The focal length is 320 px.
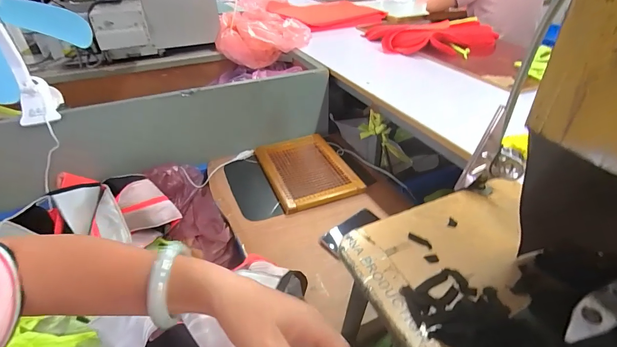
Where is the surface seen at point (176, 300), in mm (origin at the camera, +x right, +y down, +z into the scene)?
(-116, 112, 279)

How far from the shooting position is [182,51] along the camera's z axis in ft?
4.09

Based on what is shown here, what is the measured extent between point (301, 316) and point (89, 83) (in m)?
1.28

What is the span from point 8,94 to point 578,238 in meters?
1.08

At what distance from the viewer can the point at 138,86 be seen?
1.22 m

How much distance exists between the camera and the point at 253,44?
1204mm

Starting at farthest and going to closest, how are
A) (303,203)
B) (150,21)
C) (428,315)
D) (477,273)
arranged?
(150,21), (303,203), (477,273), (428,315)

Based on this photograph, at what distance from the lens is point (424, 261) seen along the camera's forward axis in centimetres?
41.6

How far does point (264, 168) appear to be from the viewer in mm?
973

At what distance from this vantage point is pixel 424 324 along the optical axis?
0.35 meters

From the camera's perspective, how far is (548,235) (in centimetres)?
42.5

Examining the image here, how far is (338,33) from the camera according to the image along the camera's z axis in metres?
1.51

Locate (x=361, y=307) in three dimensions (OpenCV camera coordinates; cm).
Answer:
(8.0, 20.1, 47.7)

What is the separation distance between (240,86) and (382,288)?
2.466 ft

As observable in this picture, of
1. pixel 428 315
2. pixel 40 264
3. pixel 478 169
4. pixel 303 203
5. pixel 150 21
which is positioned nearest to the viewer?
pixel 40 264

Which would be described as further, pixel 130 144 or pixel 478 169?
pixel 130 144

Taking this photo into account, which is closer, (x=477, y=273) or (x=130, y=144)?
(x=477, y=273)

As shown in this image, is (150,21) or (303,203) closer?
(303,203)

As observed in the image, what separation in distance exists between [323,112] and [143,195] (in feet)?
2.01

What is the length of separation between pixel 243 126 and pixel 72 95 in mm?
650

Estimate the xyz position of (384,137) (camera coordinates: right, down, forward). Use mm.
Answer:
(224, -107, 945)

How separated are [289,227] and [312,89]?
0.48 m

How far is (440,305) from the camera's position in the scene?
364 mm
